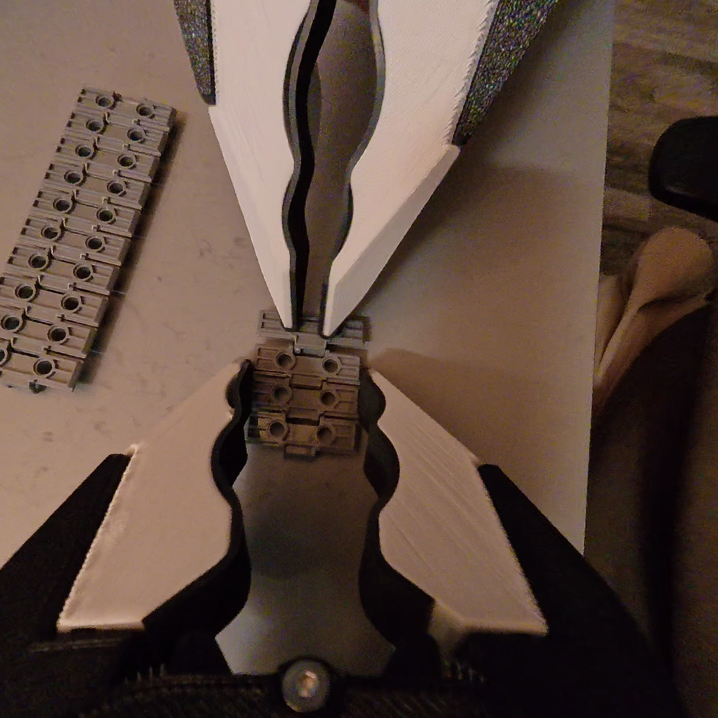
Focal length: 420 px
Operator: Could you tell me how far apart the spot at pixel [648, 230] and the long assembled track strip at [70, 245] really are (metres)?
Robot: 1.347 metres.
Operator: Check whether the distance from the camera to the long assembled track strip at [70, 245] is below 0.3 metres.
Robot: Yes.
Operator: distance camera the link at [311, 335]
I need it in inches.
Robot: 6.1 inches.
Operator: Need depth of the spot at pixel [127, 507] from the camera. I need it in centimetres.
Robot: 7.4 centimetres.
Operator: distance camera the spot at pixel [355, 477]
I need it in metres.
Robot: 0.144 metres.
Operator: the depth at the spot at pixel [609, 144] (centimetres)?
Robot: 129.1 centimetres.
